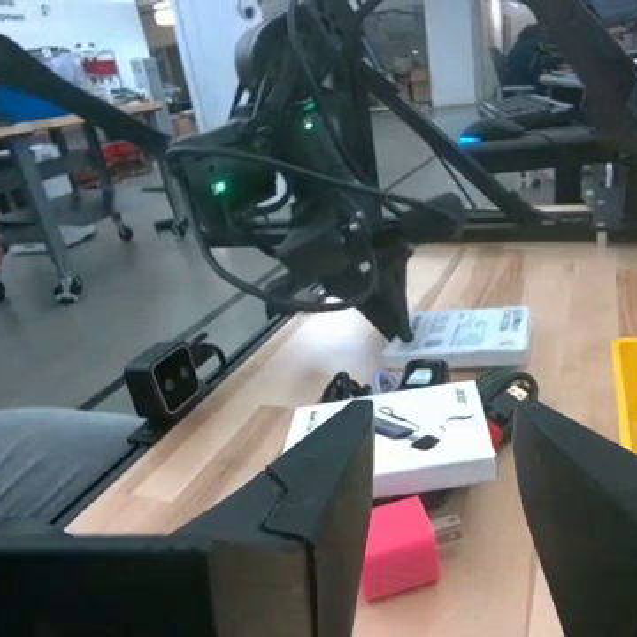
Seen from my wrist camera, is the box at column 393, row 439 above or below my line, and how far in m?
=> 0.115 down
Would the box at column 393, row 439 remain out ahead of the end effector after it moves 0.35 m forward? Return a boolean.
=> False
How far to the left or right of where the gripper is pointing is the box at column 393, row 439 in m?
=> 0.010 to the left
